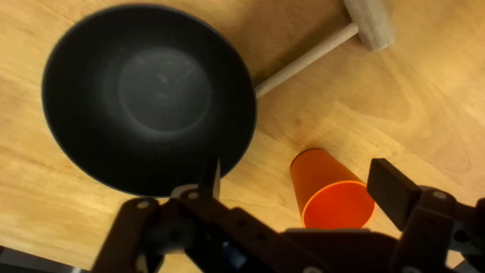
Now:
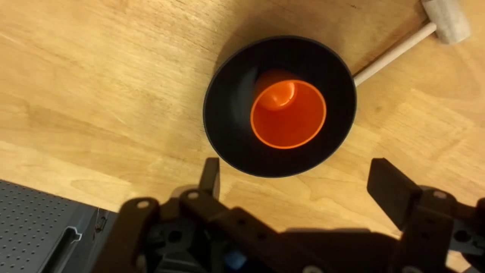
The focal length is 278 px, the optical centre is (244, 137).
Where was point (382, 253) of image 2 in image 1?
on the gripper
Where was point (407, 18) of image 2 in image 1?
[327, 15]
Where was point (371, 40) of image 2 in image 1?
[286, 36]
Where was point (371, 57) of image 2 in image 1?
[287, 57]
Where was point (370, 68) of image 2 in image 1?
[284, 70]
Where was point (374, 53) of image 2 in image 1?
[291, 53]
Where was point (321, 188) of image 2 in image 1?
hidden
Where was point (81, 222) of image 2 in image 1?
out of view
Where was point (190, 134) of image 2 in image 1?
hidden
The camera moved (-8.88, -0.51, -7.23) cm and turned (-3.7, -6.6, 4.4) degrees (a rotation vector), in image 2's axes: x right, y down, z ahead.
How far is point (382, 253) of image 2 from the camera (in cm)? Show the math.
Match in image 1: it moves with the camera, so can't triangulate
Depth by eye: about 8.5 cm
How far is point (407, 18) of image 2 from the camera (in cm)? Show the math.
Match in image 1: (327, 15)
Lens distortion: small
Corrected for the turn = (327, 15) rotated by (3.7, 6.6, -4.4) degrees = (355, -21)
Parallax in x = 355 - 407 = -52 px
Pixels from centre = 355 - 244 = 111 px
Depth = (focal length * move right - pixels from centre * move ahead) / parallax = (278 * (-8.88) - 111 * (-7.23)) / (-52) = (-2468.64 - (-802.53)) / (-52) = -1666.11 / (-52) = 32.0 cm
